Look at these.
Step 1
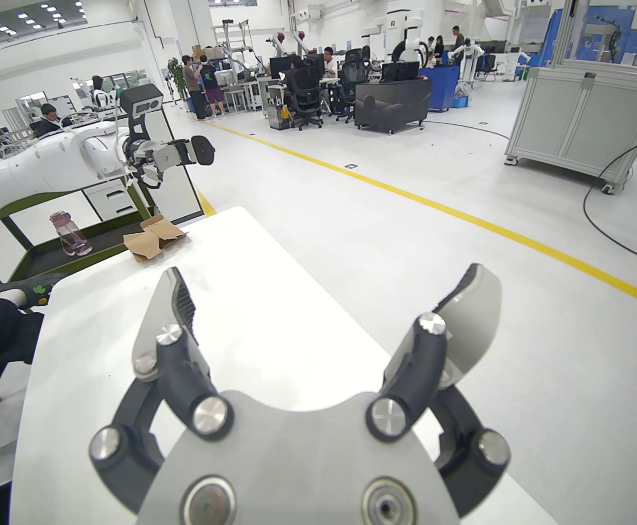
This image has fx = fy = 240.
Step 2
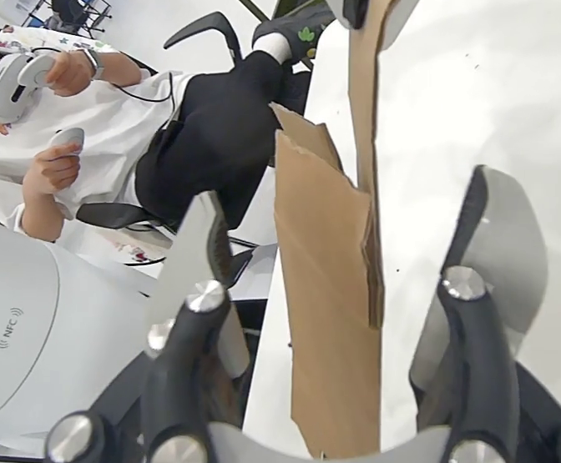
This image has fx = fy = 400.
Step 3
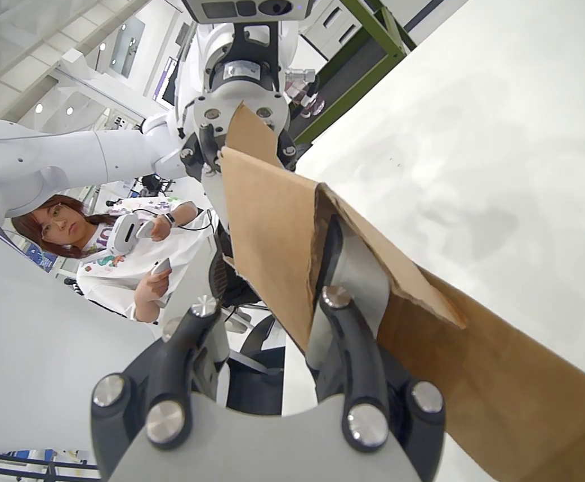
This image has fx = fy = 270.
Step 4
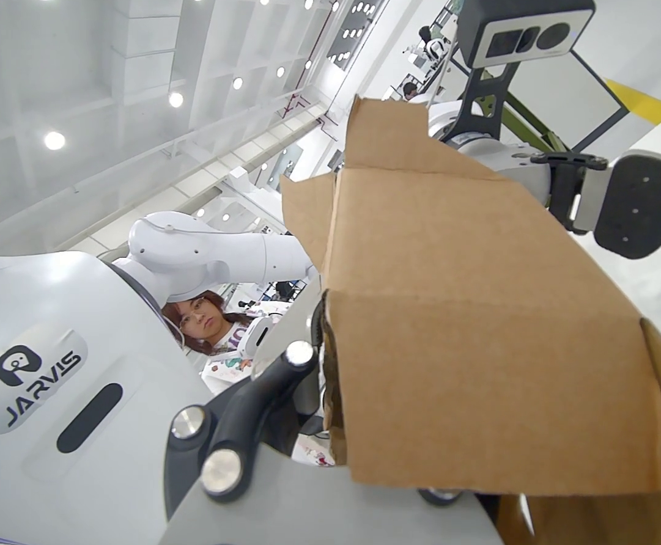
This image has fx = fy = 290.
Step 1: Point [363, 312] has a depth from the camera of 1173 mm.
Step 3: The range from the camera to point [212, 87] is 214 mm.
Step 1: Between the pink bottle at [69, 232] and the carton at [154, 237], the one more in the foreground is the carton.
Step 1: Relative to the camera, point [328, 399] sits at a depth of 339 mm.
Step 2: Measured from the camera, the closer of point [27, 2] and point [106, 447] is point [106, 447].
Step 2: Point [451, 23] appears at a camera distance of 390 mm.
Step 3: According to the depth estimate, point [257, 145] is 177 mm from the camera.
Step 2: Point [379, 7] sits 83 mm from the camera.
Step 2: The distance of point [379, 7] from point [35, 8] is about 5344 mm.
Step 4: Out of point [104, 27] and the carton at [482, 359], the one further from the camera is point [104, 27].
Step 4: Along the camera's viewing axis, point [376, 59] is 5511 mm out.
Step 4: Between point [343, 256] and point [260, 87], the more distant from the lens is point [260, 87].
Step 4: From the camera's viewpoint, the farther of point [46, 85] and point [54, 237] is point [54, 237].
